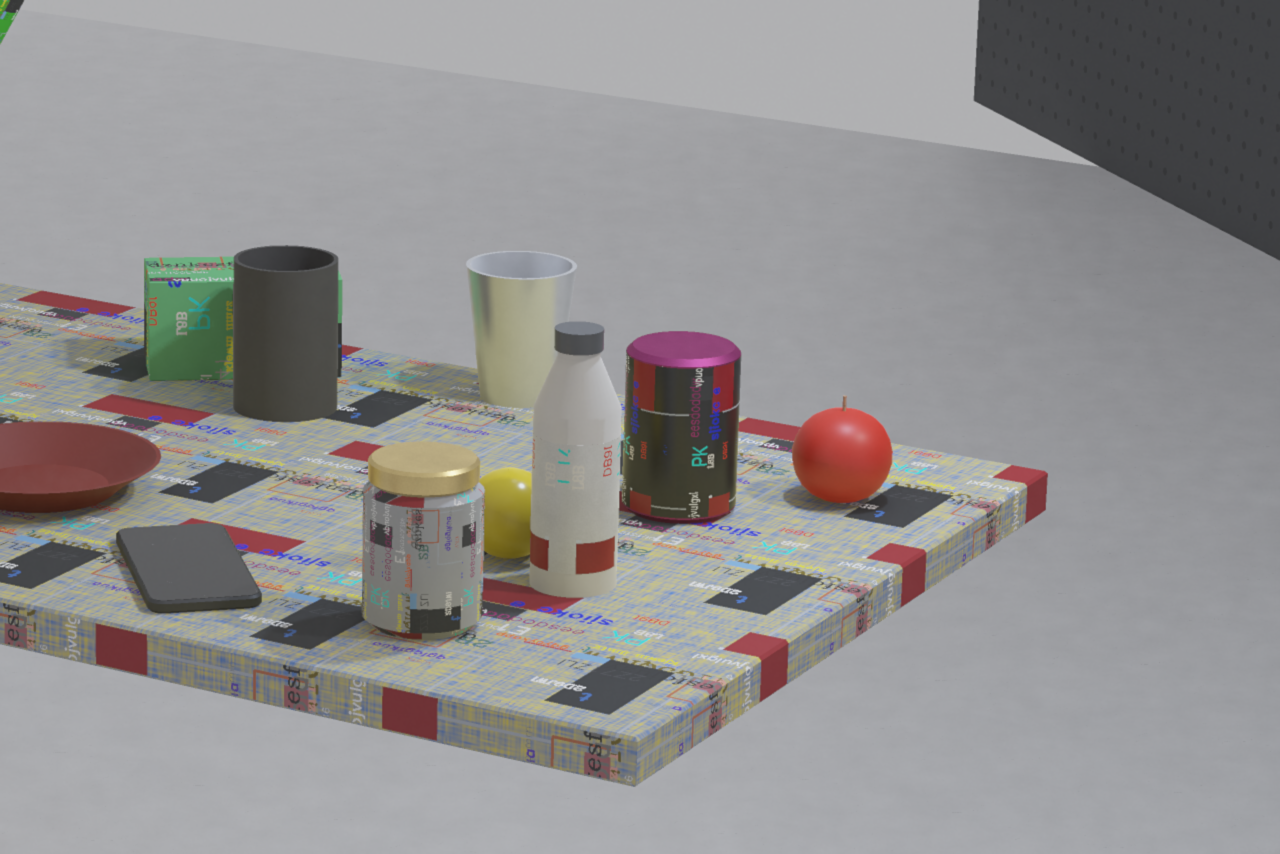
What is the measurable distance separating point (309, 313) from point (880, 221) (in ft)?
13.346

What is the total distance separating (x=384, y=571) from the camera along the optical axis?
2546 mm

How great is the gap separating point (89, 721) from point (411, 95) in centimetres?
314.9

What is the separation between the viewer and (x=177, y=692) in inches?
190.04

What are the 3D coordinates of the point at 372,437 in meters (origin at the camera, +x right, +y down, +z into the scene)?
(-0.182, 0.007, 2.940)

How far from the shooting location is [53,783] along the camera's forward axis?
455.8 cm

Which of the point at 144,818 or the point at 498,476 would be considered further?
the point at 144,818

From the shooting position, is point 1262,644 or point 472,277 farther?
point 1262,644

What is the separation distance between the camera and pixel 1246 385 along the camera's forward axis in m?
6.123

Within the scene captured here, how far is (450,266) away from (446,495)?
4.098 metres

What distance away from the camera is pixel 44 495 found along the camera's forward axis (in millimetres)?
2733

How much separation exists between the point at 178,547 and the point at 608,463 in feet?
0.912

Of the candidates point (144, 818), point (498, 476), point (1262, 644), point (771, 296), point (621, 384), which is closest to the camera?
point (498, 476)

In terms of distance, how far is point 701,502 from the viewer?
9.105 ft

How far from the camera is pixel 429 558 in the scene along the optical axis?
2537mm

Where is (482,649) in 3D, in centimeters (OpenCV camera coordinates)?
(-9.3, 13.1, 254.5)

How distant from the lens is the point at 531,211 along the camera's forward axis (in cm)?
696.0

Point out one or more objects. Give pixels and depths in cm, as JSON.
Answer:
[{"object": "can", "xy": [681, 427], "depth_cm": 275.8}, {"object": "mug", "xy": [285, 333], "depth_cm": 294.9}]
